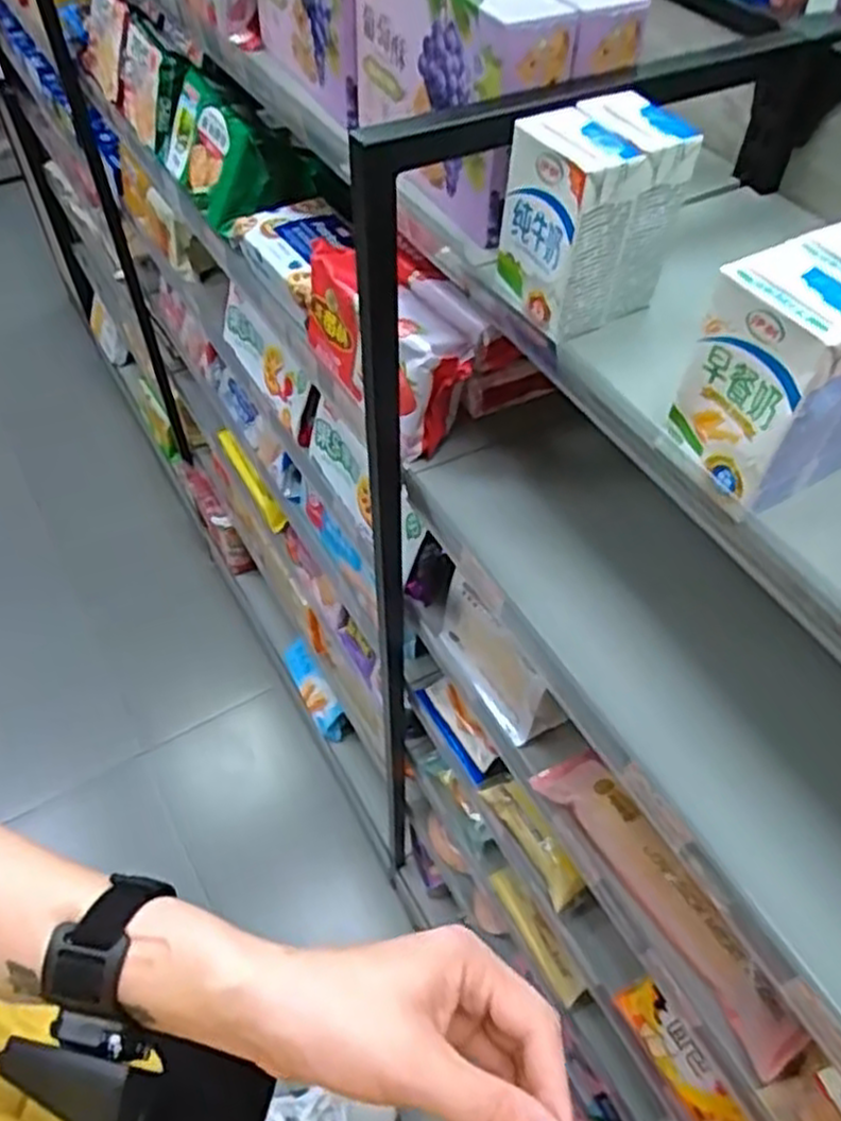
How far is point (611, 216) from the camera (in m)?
0.449
